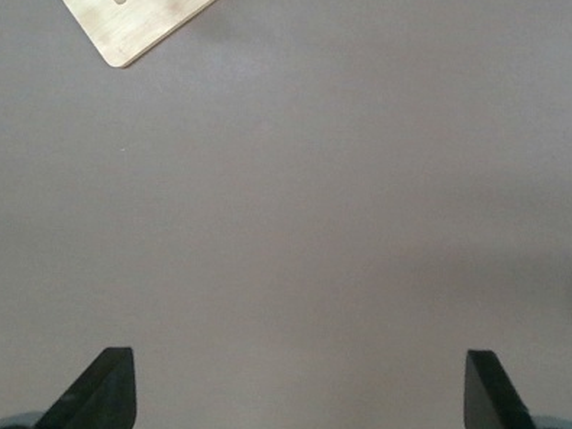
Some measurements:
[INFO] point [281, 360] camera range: 67.5cm
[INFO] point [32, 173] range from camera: 67.1cm
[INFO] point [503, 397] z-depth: 12.3cm
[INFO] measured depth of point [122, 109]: 64.4cm
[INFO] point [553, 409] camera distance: 64.5cm
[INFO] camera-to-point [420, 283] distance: 63.8cm
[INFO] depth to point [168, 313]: 68.1cm
